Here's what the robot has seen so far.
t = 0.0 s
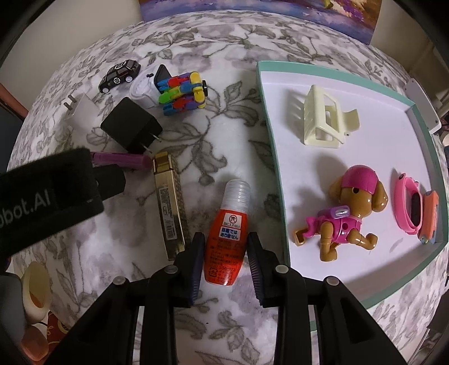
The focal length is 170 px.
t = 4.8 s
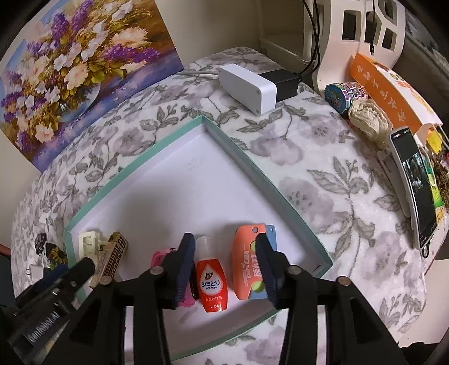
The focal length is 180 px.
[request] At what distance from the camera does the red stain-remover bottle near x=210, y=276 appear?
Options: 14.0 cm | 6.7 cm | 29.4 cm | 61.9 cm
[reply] 14.0 cm
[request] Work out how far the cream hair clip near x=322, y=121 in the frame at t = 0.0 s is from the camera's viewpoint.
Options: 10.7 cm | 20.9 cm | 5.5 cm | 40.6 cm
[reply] 10.7 cm
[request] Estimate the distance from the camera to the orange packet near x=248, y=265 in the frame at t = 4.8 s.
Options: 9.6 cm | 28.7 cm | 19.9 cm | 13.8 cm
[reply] 13.8 cm
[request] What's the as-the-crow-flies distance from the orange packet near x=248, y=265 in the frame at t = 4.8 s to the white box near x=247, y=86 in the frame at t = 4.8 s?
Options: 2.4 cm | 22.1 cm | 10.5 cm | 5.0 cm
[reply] 22.1 cm
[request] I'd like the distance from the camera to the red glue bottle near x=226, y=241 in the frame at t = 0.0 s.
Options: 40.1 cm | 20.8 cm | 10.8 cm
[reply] 10.8 cm
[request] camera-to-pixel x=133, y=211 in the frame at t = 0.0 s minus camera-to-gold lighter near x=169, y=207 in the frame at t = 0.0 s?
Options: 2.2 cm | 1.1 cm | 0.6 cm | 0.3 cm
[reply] 2.2 cm
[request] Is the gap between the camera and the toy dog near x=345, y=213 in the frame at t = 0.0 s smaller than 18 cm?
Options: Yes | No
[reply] Yes
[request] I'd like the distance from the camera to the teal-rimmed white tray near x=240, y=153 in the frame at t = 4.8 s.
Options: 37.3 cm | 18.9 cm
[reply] 18.9 cm
